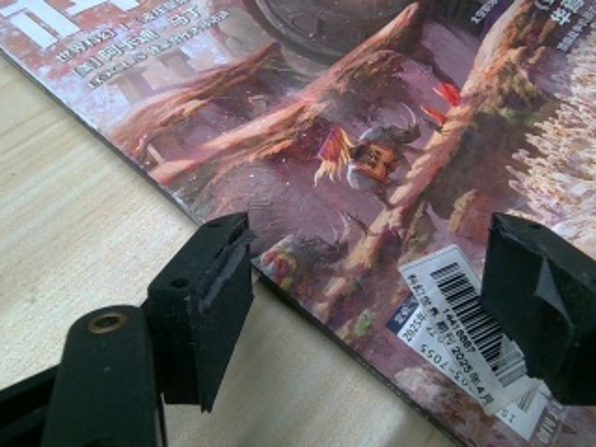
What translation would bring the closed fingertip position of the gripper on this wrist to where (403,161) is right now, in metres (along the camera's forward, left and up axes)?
(0.005, -0.011, 0.026)

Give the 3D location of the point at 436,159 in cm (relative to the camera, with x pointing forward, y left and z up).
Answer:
(11.9, -4.2, 1.9)

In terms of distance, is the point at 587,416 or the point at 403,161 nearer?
the point at 587,416

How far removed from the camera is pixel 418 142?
0.402ft

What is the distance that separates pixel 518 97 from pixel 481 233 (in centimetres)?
6.9

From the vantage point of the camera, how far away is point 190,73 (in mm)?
140

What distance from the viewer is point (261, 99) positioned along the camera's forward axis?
0.426ft

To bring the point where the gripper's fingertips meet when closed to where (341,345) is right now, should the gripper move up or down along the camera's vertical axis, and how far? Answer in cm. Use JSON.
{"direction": "down", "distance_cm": 2.3}

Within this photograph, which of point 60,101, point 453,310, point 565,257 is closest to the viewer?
point 565,257

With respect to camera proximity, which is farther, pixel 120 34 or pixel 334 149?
pixel 120 34

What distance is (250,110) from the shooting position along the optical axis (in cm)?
12.6

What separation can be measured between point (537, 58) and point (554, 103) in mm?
27

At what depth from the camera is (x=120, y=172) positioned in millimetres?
128

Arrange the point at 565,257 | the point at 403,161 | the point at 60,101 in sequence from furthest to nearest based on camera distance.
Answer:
the point at 60,101 → the point at 403,161 → the point at 565,257

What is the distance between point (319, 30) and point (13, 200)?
0.386ft

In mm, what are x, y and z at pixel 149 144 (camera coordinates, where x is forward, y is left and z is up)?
(132, 46, 25)

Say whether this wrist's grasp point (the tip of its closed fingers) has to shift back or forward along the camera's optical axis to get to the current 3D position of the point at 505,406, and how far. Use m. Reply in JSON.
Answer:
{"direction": "back", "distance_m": 0.017}

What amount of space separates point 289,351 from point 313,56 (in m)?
0.10

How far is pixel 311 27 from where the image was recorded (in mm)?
159

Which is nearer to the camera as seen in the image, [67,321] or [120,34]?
[67,321]

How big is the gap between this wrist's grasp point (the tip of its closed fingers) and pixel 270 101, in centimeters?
5.7

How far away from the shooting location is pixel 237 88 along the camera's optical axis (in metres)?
0.13

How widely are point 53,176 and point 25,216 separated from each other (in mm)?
15

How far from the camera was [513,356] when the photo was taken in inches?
3.49

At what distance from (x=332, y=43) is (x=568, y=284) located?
0.400ft

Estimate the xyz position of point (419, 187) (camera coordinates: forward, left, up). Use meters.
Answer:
(0.111, -0.034, 0.010)

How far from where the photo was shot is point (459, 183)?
0.11m
